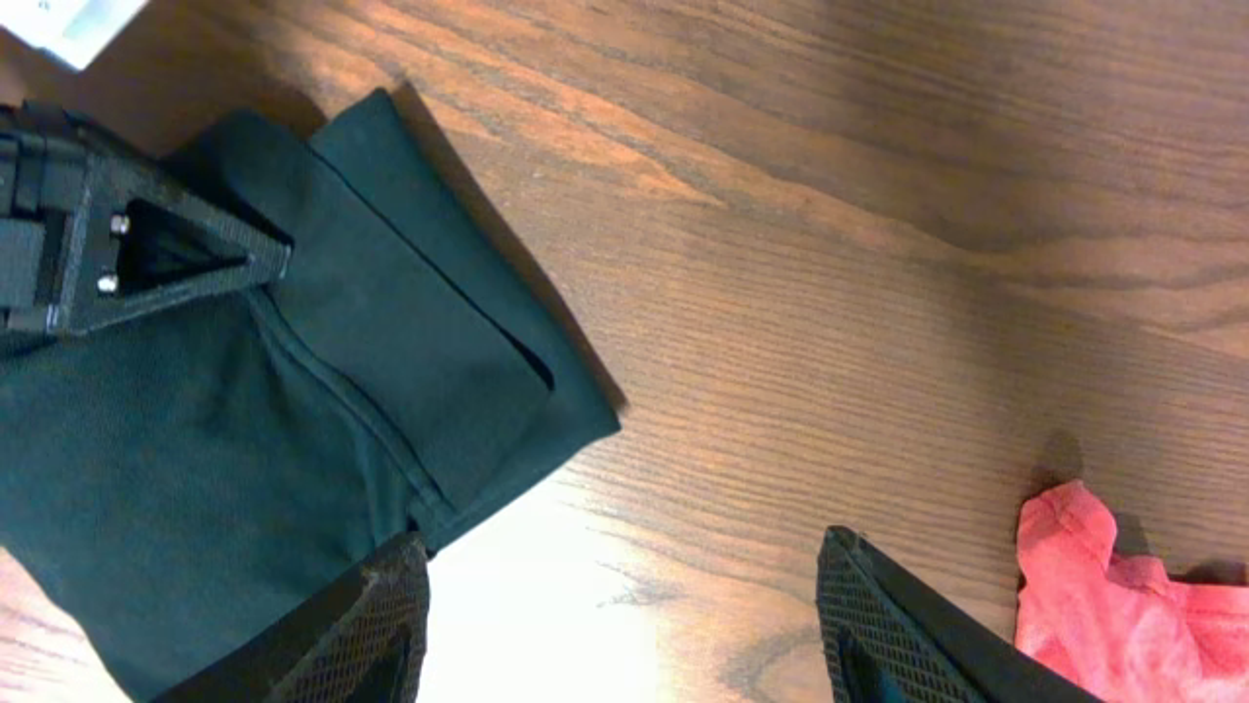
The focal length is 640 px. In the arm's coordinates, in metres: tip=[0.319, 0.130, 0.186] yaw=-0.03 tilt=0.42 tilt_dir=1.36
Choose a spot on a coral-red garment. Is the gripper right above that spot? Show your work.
Coral-red garment: pixel (1142, 635)
Where the gripper would land: (586, 419)
Error right in the image ~ 0.249 m
Error up in the image ~ -0.095 m
Image right, in the arm's axes = (cos(yaw), sin(yaw)) = (cos(-0.03), sin(-0.03)) = (1.000, -0.030)
Image up, in the arm's axes = (-sin(yaw), cos(yaw)) = (0.030, 1.000)
Move = error right * image right + error up * image up = 0.249 * (1.000, -0.030) + (-0.095) * (0.030, 1.000) = (0.246, -0.102) m
New position = tip + move = (0.319, 0.130) + (0.246, -0.102) = (0.565, 0.028) m
Distance to move = sqrt(0.246**2 + (-0.102)**2) = 0.266 m
Lined up (within 0.02 m)? 0.266 >= 0.02, so no
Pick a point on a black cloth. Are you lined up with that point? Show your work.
Black cloth: pixel (301, 418)
Where the gripper would land: (586, 419)
Error right in the image ~ -0.124 m
Error up in the image ~ 0.000 m
Image right, in the arm's axes = (cos(yaw), sin(yaw)) = (cos(-0.03), sin(-0.03)) = (1.000, -0.030)
Image up, in the arm's axes = (-sin(yaw), cos(yaw)) = (0.030, 1.000)
Move = error right * image right + error up * image up = -0.124 * (1.000, -0.030) + 0.000 * (0.030, 1.000) = (-0.124, 0.004) m
New position = tip + move = (0.319, 0.130) + (-0.124, 0.004) = (0.195, 0.134) m
Distance to move = sqrt((-0.124)**2 + 0.004**2) = 0.124 m
Lined up (within 0.02 m)? 0.124 >= 0.02, so no
